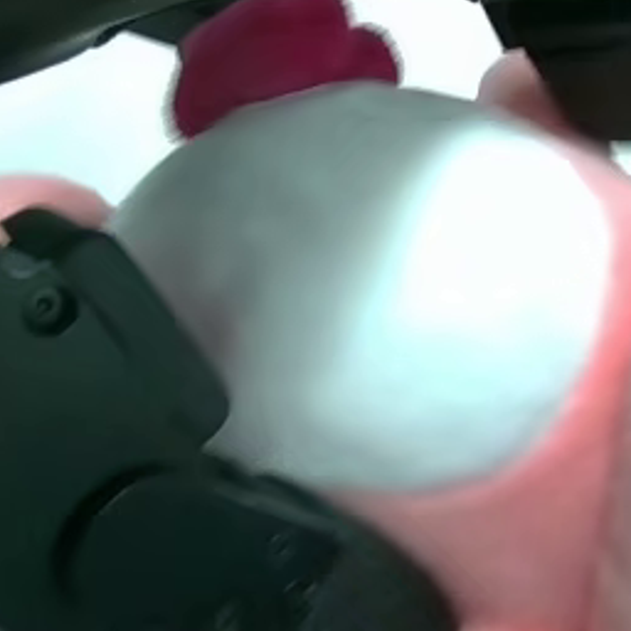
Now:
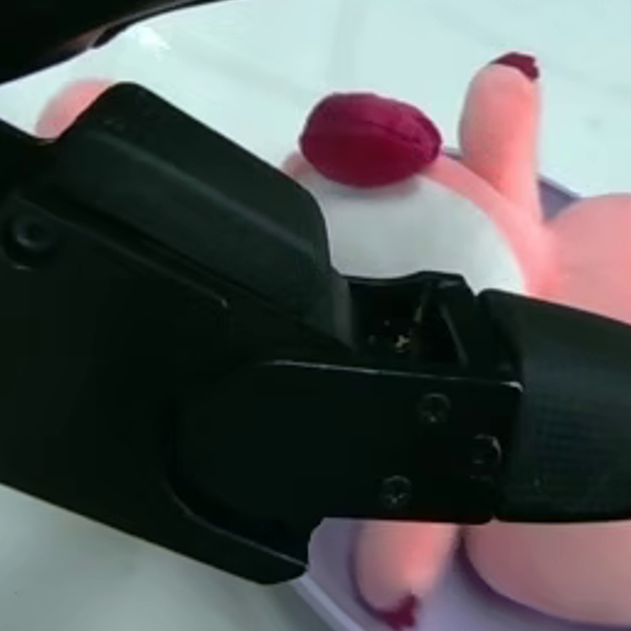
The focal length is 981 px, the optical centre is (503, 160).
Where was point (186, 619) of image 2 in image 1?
out of view
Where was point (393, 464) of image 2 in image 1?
on the gripper
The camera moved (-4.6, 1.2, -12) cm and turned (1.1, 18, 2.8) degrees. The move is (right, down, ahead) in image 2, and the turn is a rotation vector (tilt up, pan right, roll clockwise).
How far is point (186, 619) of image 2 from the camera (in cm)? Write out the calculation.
Same point in image 1: out of view, so can't triangulate
Depth by eye ≈ 24.3 cm
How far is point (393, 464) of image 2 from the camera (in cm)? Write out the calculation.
Same point in image 1: it moves with the camera, so can't triangulate
Depth by eye ≈ 9.8 cm
